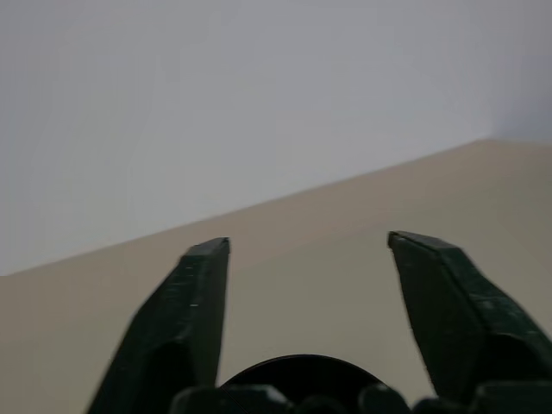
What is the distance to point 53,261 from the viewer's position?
0.469 metres

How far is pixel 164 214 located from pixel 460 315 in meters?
0.508

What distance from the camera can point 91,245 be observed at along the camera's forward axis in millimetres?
503

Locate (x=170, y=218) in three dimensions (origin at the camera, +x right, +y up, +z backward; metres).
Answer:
(-0.166, -0.016, -0.535)

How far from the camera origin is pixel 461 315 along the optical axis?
0.212ft

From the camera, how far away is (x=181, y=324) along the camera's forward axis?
6.1cm

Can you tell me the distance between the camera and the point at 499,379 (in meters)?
0.061

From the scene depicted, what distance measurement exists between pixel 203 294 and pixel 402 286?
55 mm

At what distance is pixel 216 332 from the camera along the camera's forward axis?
76mm

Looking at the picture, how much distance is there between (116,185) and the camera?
487 millimetres

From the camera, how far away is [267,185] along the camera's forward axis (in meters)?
0.578

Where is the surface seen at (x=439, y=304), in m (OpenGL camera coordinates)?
(0.035, -0.021, -0.072)

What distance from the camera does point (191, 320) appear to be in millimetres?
62

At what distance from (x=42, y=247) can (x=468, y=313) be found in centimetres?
55.6

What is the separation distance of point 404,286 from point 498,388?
0.040m

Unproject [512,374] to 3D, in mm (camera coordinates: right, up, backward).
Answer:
(42, -30, -60)
